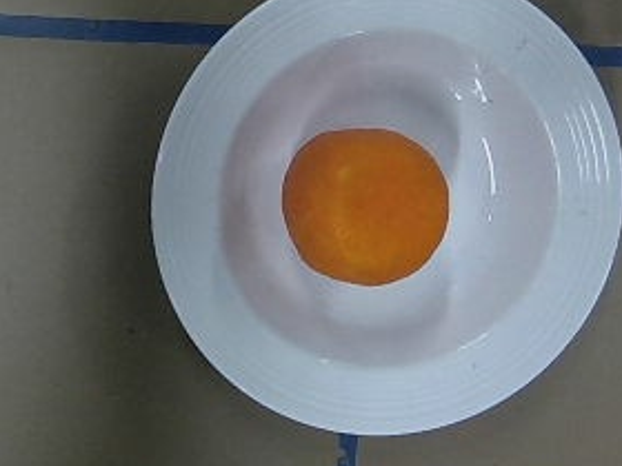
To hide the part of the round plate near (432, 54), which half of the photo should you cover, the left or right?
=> right
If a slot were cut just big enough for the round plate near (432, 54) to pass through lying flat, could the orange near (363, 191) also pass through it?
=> yes
